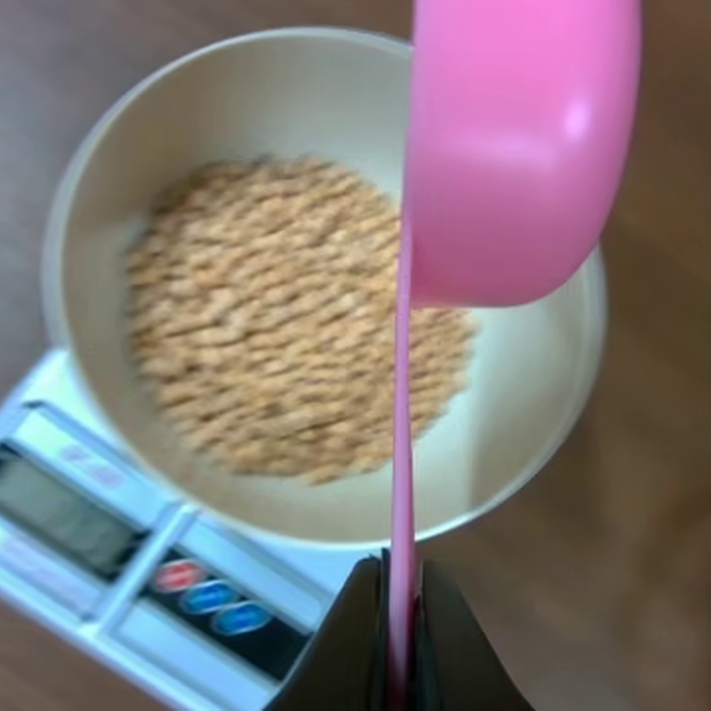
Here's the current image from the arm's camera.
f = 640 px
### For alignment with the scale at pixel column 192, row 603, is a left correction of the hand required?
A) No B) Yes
B

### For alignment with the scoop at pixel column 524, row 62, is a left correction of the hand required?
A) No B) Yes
A

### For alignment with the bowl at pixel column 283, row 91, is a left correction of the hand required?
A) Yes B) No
A

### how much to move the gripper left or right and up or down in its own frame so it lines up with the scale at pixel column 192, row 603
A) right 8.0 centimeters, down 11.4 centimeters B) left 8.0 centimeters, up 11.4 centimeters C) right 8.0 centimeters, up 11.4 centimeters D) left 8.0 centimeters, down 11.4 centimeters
D

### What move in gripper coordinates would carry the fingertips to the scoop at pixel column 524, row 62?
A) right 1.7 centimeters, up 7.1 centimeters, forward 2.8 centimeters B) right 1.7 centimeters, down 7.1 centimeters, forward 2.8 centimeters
A

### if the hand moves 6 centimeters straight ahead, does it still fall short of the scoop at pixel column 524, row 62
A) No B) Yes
A

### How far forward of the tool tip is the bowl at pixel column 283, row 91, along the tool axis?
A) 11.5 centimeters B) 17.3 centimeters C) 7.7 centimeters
B

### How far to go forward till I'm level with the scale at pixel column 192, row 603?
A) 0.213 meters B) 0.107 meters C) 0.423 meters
B

